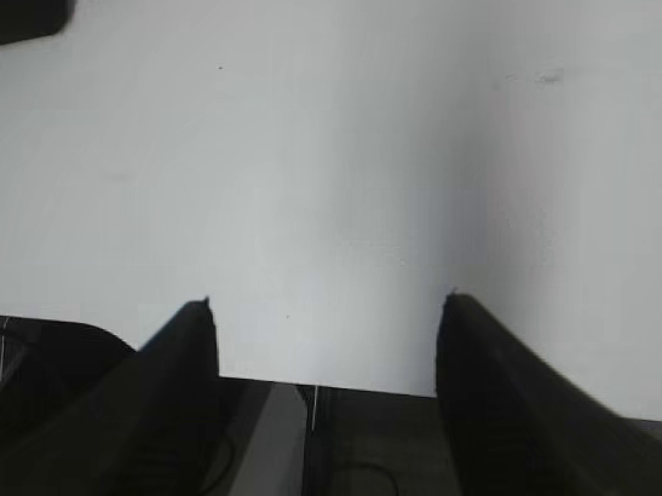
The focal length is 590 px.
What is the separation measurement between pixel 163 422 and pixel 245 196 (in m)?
0.244

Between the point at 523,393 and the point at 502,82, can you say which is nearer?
the point at 523,393

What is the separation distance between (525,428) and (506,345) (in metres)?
0.022

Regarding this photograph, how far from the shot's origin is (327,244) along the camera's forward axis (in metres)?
0.323

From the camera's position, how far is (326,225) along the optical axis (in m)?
0.321

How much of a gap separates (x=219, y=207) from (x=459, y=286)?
0.137 metres

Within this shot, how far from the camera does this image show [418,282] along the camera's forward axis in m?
0.320

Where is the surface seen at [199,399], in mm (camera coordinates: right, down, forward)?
(-23, 27, 106)

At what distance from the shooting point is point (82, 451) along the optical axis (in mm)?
70

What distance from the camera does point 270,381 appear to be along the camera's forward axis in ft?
1.122

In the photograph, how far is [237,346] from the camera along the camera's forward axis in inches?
13.29

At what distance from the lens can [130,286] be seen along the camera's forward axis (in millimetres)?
339

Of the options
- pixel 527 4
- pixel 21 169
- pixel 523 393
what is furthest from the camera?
pixel 21 169

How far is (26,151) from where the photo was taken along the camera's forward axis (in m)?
0.334

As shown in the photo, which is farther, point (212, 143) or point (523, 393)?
point (212, 143)

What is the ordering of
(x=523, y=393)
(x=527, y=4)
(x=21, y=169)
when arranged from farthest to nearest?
(x=21, y=169)
(x=527, y=4)
(x=523, y=393)

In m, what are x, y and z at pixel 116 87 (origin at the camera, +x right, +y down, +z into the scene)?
(-0.116, -0.087, 0.322)

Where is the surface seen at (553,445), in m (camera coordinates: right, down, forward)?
(0.026, 0.023, 0.072)

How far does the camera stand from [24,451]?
0.232 feet

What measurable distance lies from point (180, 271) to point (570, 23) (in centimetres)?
24.1

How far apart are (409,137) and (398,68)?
0.117 feet

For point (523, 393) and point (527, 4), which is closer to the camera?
point (523, 393)

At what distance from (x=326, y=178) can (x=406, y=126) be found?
50mm
